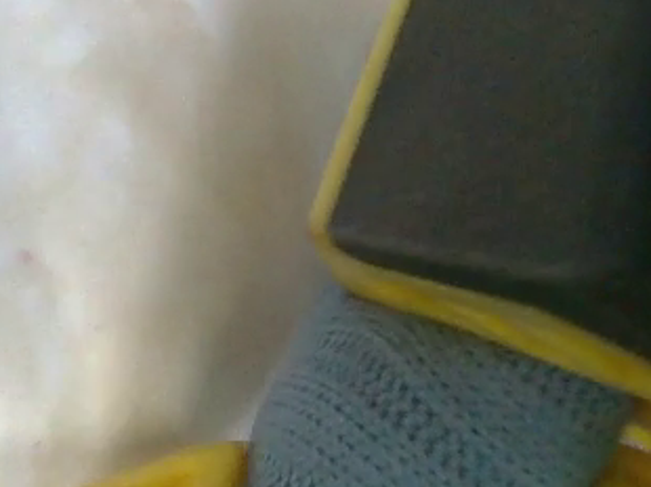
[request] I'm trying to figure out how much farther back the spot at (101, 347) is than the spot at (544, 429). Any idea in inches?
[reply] Along the optical axis, the spot at (101, 347) is offset behind the spot at (544, 429) by 1.0 inches.
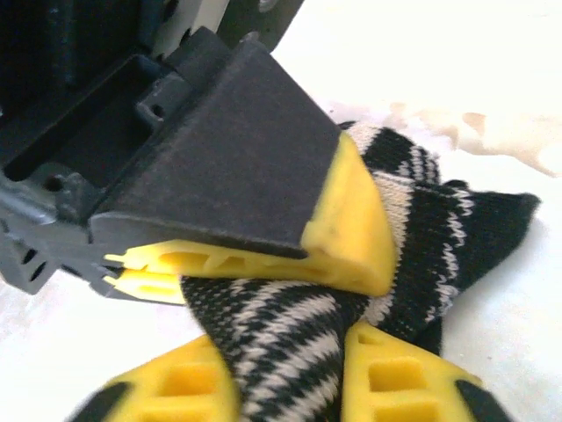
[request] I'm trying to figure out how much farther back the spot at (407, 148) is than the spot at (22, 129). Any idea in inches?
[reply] Along the optical axis, the spot at (407, 148) is offset behind the spot at (22, 129) by 2.0 inches.
